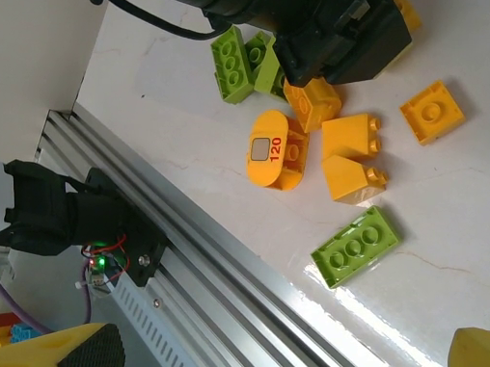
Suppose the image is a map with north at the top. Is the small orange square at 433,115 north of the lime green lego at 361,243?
yes
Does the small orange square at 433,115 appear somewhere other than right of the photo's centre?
no
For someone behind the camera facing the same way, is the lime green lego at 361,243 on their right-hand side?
yes
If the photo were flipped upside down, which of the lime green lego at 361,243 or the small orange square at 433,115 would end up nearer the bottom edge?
the small orange square
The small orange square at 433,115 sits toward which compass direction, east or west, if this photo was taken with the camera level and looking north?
east
